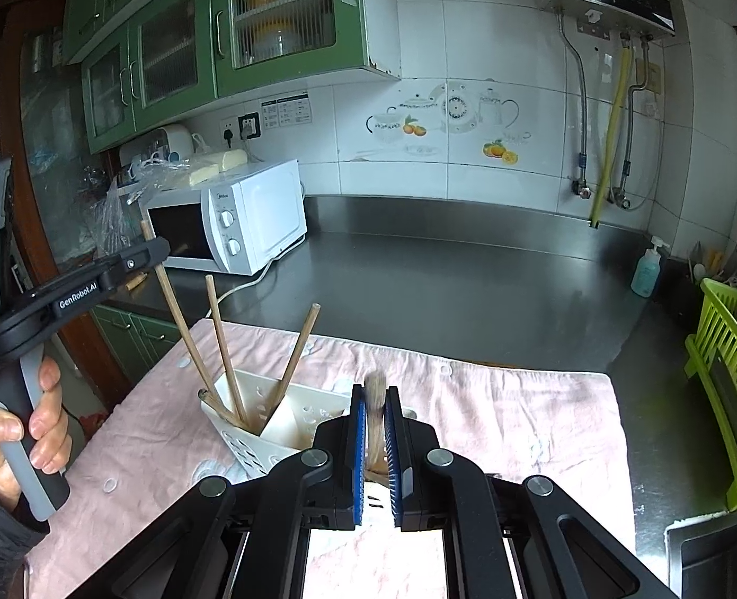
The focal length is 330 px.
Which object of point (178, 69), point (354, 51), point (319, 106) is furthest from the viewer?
point (319, 106)

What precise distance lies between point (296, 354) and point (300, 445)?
120 millimetres

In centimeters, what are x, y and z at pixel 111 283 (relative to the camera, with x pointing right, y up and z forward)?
(-14.5, 1.1, 14.2)

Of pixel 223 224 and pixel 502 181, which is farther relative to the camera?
pixel 502 181

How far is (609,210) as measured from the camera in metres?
0.736

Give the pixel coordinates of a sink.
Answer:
(726, 563)

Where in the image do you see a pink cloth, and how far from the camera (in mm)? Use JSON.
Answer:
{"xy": [504, 414], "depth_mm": 400}

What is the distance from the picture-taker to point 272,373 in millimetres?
501

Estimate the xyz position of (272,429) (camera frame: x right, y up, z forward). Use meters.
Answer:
(-0.091, -0.121, 0.281)

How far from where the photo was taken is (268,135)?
94.6 cm

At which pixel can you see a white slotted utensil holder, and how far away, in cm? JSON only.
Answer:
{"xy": [276, 425], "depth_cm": 28.5}

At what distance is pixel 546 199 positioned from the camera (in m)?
0.806

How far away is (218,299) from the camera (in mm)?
729

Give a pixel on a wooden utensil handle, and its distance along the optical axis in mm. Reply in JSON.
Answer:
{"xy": [375, 420], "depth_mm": 114}

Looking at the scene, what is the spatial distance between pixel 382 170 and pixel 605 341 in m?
0.748

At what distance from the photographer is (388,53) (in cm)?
60.5

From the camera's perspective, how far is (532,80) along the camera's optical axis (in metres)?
0.641

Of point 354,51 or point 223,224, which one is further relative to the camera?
point 223,224

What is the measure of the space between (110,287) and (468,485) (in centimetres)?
18.9

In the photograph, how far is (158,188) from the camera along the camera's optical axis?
0.757 m
